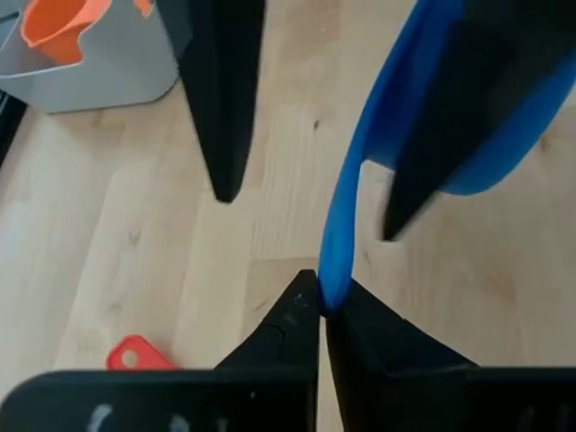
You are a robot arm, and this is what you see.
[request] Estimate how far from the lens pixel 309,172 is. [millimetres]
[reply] 244
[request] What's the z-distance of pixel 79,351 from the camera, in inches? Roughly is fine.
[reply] 10
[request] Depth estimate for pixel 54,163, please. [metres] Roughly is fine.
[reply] 0.36
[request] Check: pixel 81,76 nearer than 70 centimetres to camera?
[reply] yes
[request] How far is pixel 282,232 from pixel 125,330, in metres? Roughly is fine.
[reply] 0.12
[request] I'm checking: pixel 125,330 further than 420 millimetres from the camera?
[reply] no
